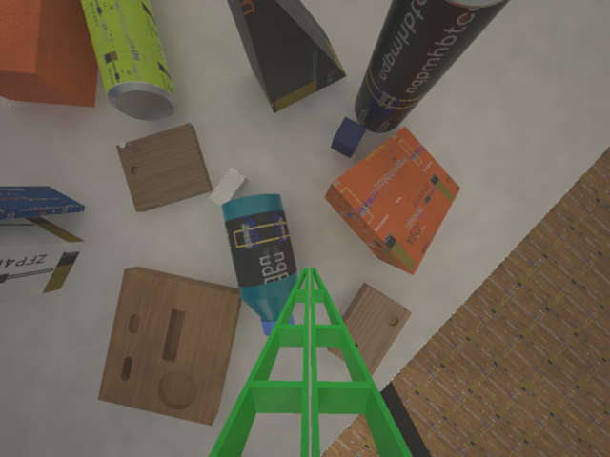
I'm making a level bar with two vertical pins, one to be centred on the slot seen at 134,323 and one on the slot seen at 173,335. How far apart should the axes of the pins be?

about 4 cm

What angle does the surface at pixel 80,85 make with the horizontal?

about 90°

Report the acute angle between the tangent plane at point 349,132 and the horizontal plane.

about 0°

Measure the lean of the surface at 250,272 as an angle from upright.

about 74°

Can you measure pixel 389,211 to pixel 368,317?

about 11 cm

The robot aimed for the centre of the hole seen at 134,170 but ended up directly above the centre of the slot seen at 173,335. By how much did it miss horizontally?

about 17 cm

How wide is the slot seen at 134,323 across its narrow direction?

about 1 cm

